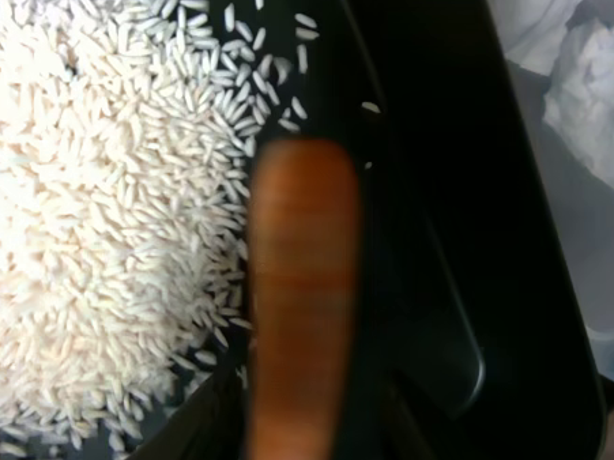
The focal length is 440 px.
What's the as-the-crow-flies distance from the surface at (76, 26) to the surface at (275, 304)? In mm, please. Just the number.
86
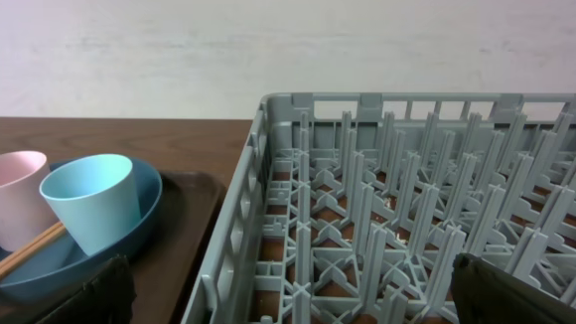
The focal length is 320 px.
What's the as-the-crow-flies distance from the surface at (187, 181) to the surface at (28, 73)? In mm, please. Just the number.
444
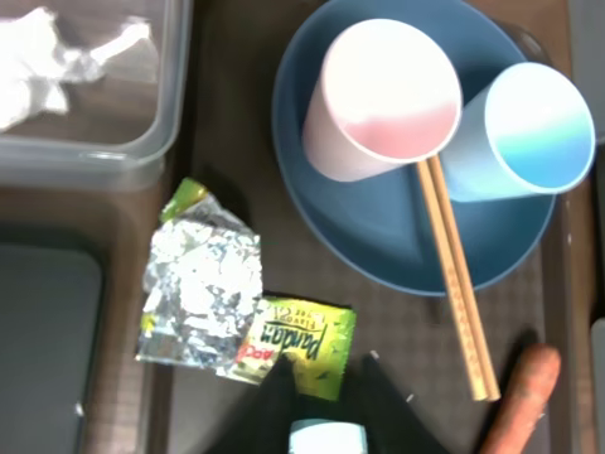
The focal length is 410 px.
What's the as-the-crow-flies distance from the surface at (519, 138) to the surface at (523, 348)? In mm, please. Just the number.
160
